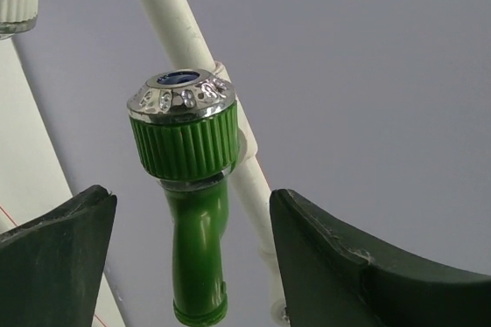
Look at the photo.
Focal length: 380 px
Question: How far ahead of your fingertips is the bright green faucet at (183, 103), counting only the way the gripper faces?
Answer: 0.6 cm

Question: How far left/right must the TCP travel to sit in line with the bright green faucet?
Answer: left 0.2 cm

